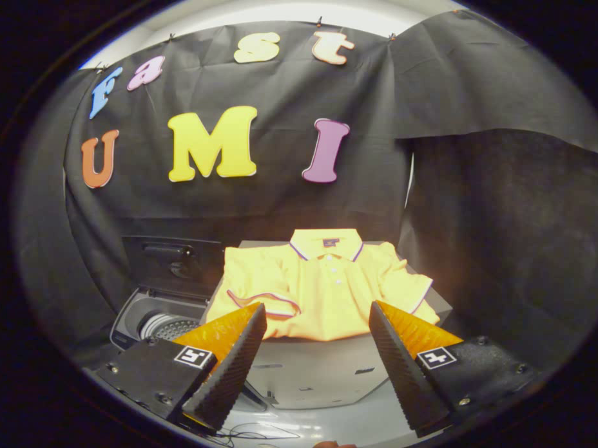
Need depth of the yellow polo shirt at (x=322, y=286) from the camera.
0.306 meters
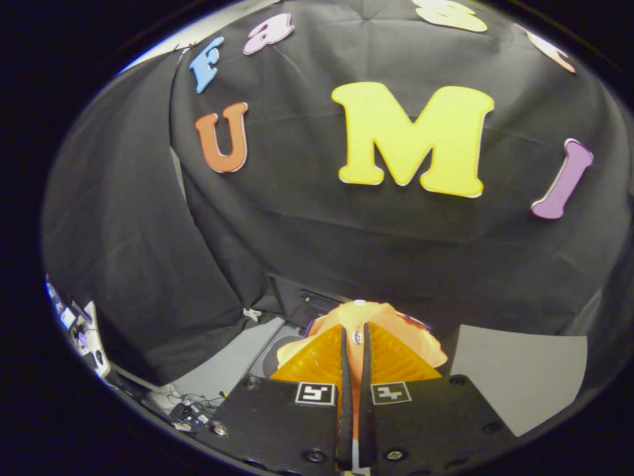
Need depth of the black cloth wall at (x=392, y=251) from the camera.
0.626 meters
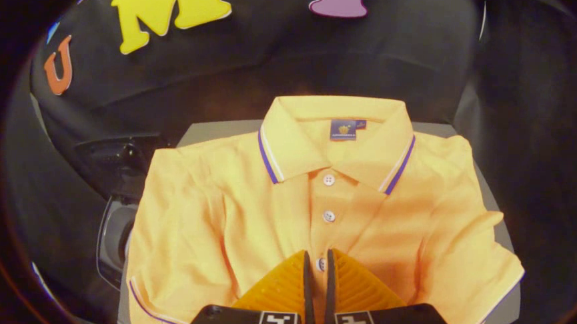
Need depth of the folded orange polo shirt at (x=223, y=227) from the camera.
0.156 meters
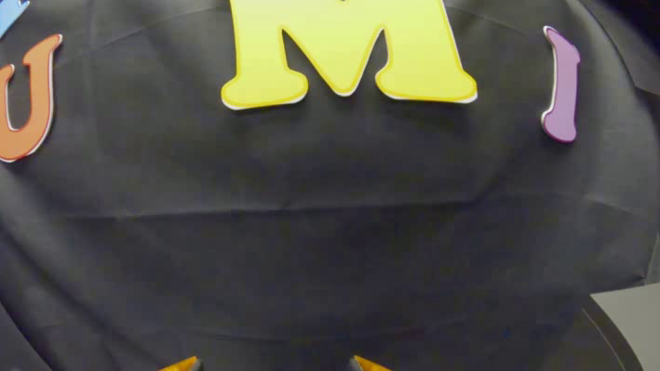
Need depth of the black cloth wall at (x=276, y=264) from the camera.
0.475 meters
